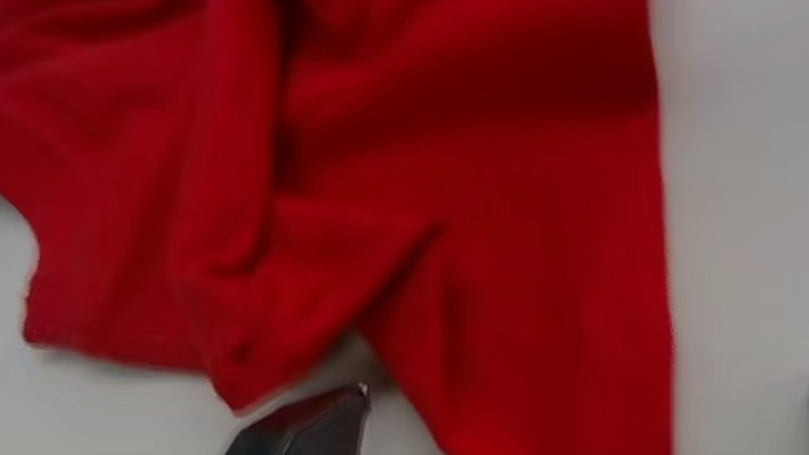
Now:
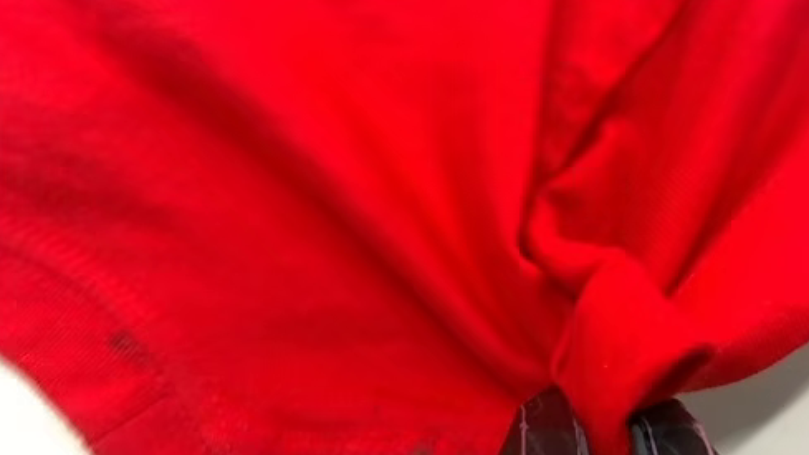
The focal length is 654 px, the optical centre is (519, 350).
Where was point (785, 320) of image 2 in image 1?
moved
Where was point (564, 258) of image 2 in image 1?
moved
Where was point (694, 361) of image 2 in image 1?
on the gripper
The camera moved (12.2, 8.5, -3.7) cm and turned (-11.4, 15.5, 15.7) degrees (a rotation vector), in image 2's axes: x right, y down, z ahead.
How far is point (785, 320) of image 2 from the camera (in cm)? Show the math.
In image 1: it moved, so can't triangulate
Estimated depth ≈ 9.2 cm
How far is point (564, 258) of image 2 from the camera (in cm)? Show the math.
In image 1: it moved, so can't triangulate
Estimated depth ≈ 9.7 cm
